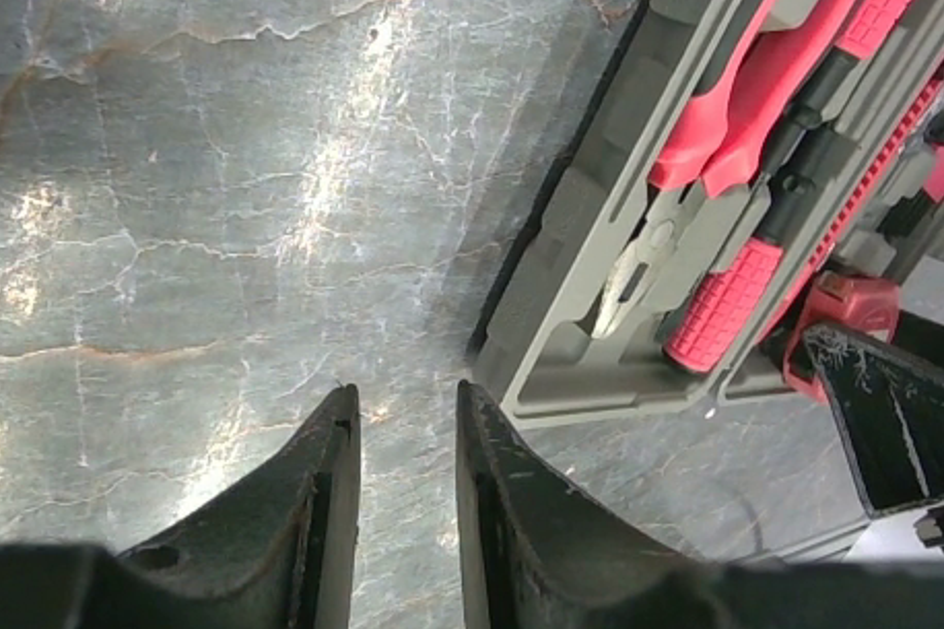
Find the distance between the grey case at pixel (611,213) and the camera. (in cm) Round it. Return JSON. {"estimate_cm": 21}
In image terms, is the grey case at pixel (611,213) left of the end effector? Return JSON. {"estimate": false}
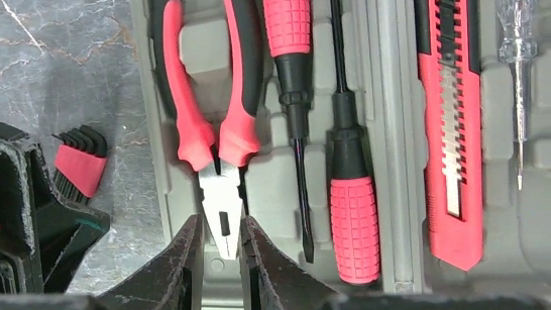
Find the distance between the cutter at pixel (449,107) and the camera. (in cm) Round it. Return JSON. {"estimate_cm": 18}
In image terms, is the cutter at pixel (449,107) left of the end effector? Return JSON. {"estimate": false}
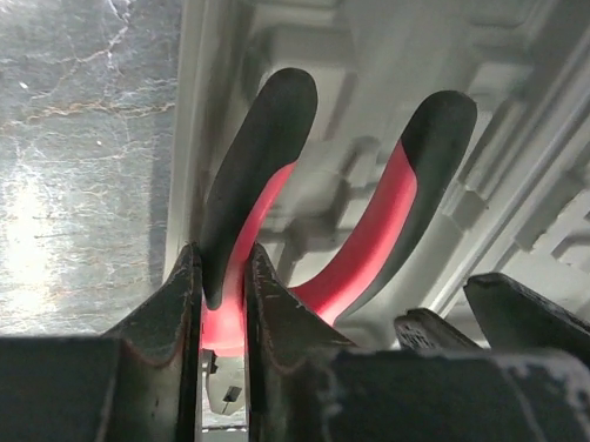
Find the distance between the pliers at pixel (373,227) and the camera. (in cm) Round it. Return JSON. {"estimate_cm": 12}
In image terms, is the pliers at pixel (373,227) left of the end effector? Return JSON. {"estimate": false}
